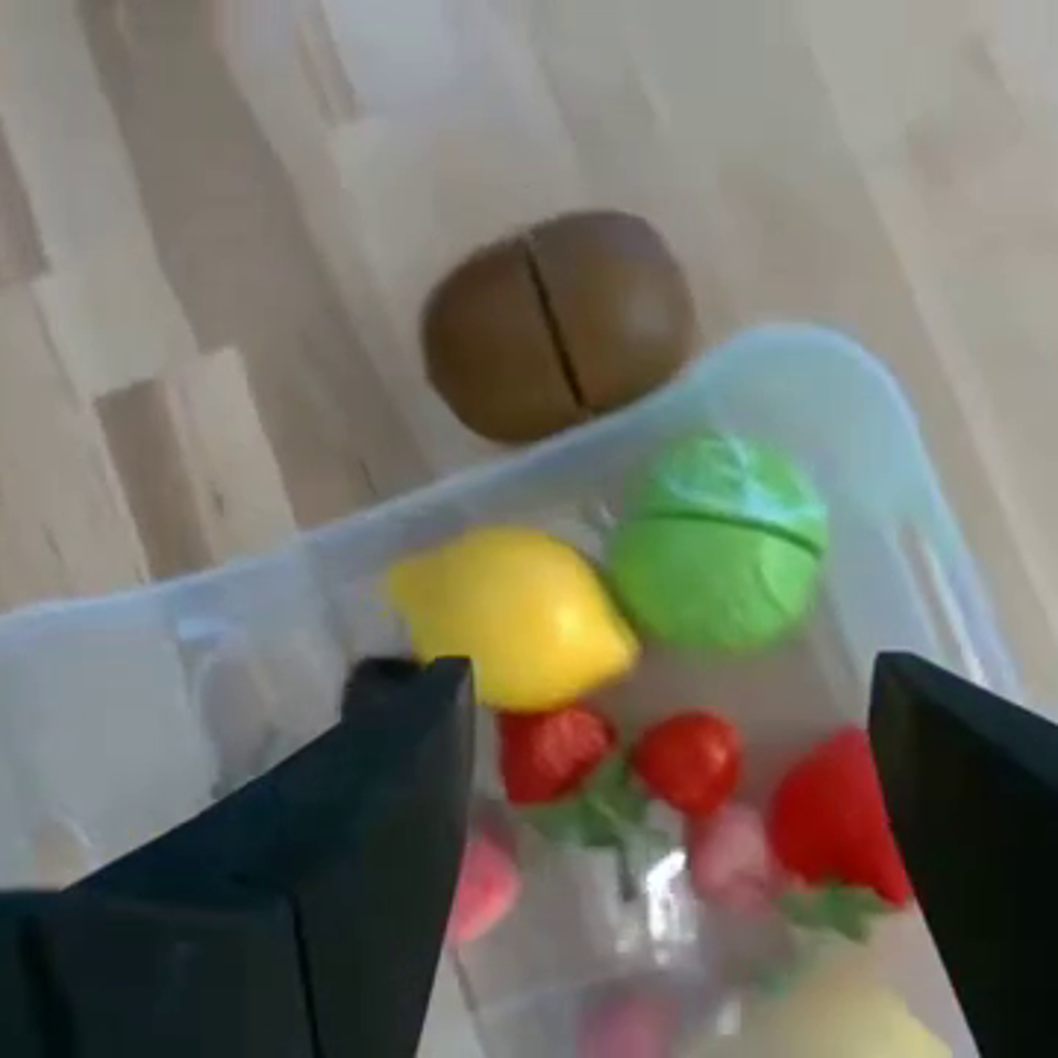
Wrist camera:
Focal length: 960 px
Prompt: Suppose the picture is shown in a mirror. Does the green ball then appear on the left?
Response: yes

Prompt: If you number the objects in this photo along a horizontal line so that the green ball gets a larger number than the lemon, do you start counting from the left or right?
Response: left

